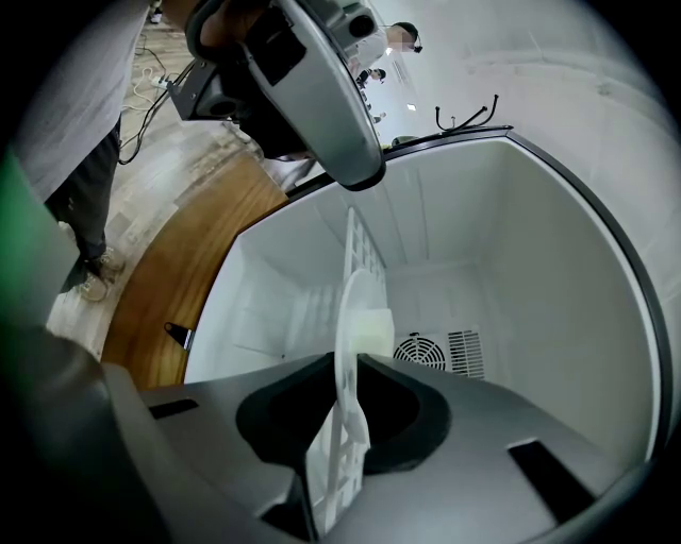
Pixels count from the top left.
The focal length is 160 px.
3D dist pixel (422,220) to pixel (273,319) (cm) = 33
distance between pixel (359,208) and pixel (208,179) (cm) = 39
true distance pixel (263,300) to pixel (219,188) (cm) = 30
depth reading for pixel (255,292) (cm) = 30
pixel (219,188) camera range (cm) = 32
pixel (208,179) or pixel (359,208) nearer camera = pixel (359,208)
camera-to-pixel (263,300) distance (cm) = 31
